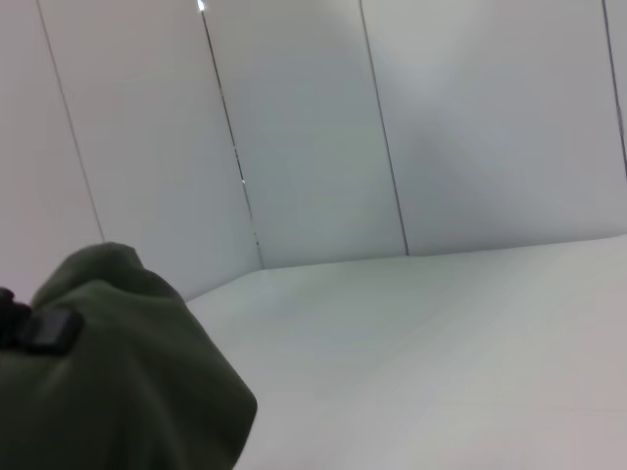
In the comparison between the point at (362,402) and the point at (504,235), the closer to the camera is the point at (362,402).
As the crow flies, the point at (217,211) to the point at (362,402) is 80.3 cm.
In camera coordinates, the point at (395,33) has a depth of 103.1 cm.
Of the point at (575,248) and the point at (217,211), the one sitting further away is the point at (217,211).
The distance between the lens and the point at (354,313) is 85.2 cm.
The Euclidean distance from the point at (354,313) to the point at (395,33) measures 50.2 cm.
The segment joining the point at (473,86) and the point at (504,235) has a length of 25.6 cm.
